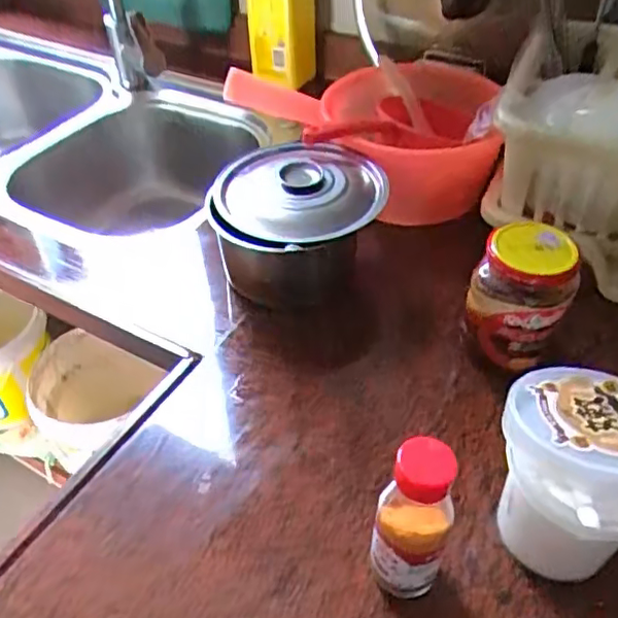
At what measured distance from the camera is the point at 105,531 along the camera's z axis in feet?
1.482

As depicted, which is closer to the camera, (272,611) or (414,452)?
(414,452)

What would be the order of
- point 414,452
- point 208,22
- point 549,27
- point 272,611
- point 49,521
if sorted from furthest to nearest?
point 208,22
point 549,27
point 49,521
point 272,611
point 414,452

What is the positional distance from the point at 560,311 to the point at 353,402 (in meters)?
0.179

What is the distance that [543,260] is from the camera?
18.75 inches

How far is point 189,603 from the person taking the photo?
420 millimetres

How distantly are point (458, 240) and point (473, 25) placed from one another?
1.036 ft

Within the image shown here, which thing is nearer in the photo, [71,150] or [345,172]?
[345,172]

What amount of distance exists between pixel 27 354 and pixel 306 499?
3.347ft

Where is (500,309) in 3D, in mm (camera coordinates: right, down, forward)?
(153, 0, 494)

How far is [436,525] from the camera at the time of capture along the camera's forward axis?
0.361 metres

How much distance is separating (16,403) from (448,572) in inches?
45.84

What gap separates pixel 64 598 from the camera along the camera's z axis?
41.7cm

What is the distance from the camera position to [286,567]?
436 mm

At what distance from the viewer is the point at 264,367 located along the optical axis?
1.830ft

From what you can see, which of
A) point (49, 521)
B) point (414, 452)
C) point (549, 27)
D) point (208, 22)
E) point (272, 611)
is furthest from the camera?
point (208, 22)

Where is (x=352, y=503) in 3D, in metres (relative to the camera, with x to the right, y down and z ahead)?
(0.033, 0.146, 0.465)

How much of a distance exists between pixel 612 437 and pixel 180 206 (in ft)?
2.902

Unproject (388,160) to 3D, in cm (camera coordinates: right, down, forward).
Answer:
(8.3, -15.4, 63.8)

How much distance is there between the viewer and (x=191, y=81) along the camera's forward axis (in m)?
1.015

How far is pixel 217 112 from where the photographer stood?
97.9 centimetres

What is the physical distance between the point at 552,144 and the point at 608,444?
30.4 centimetres

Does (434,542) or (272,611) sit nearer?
(434,542)
